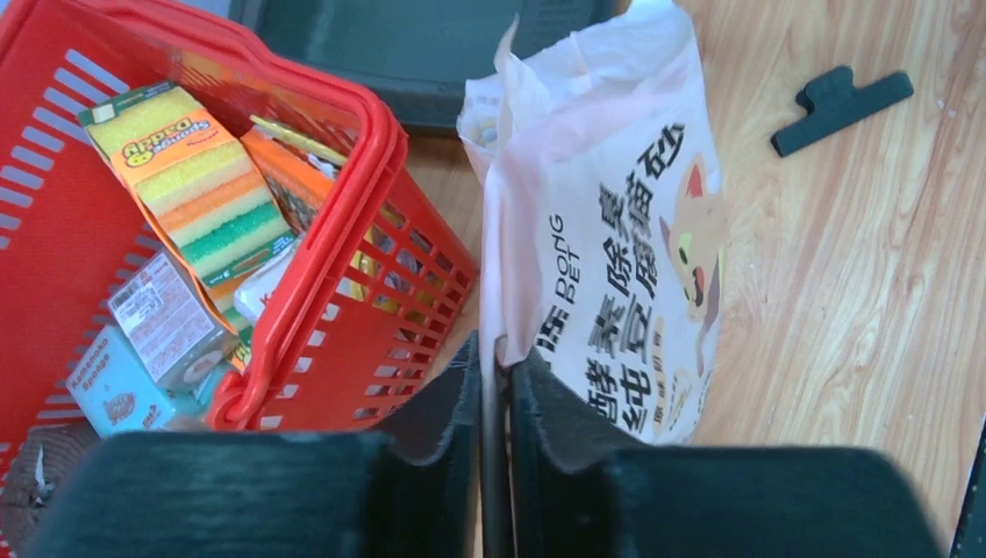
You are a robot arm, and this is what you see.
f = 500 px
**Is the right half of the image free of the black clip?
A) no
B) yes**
A) no

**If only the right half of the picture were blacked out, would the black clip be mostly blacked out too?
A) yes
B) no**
A) yes

